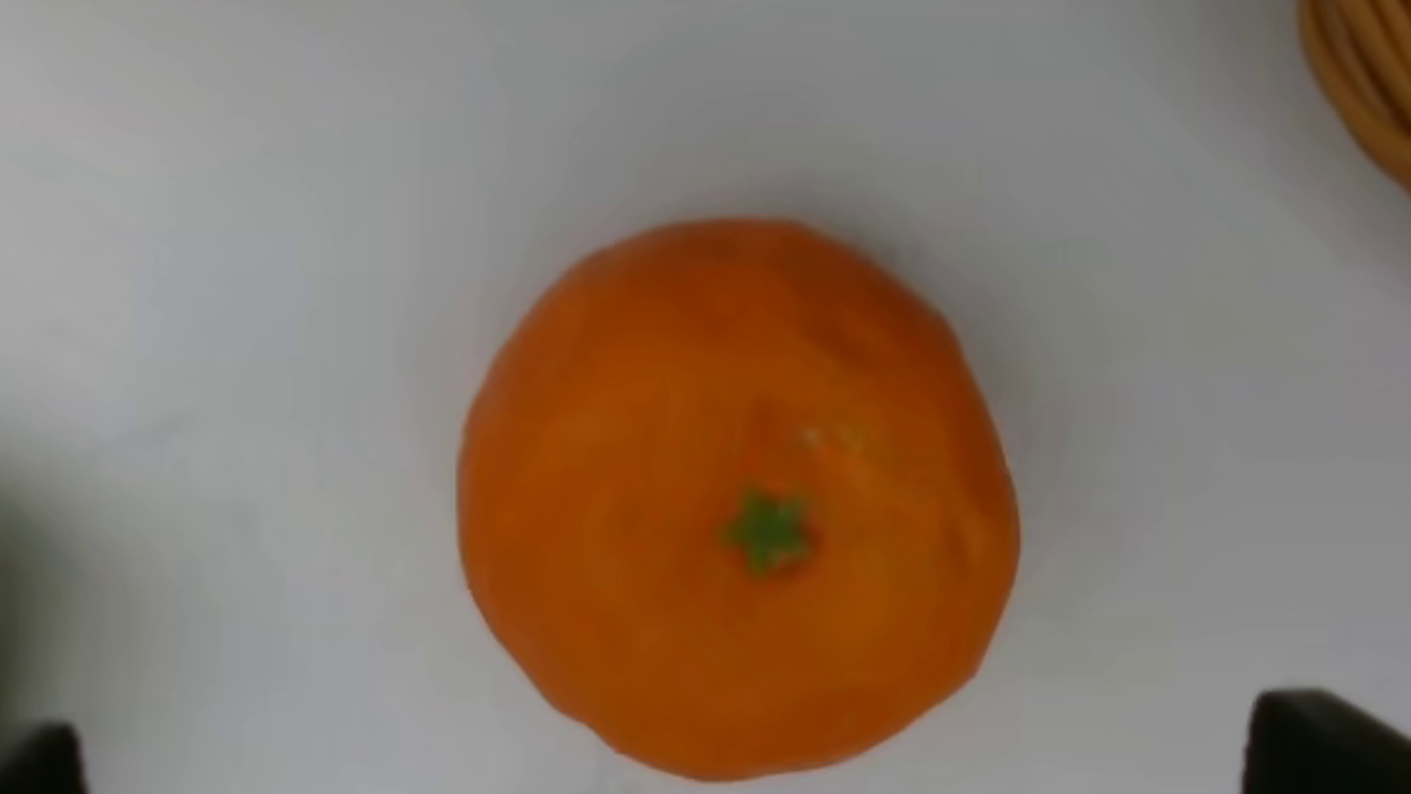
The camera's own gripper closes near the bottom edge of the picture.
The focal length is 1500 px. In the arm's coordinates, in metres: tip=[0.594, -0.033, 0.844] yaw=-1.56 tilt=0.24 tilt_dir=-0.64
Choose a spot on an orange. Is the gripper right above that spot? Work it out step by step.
Orange: pixel (740, 499)
Spot straight below the gripper: (568, 541)
Error right in the image: about 0.021 m
Error up in the image: about 0.006 m
Image right, in the arm's axes = (cos(yaw), sin(yaw)) = (cos(-1.56), sin(-1.56)) = (0.011, -1.000)
Image up, in the arm's axes = (-sin(yaw), cos(yaw)) = (1.000, 0.011)
Move = error right * image right + error up * image up = 0.021 * (0.011, -1.000) + 0.006 * (1.000, 0.011) = (0.006, -0.021) m
Target = tip + move = (0.594, -0.033) + (0.006, -0.021) = (0.600, -0.054) m
Distance to move = sqrt(0.006^2 + (-0.021)^2) = 0.022 m
Lined up (within 0.02 m)? 0.022 >= 0.02, so no
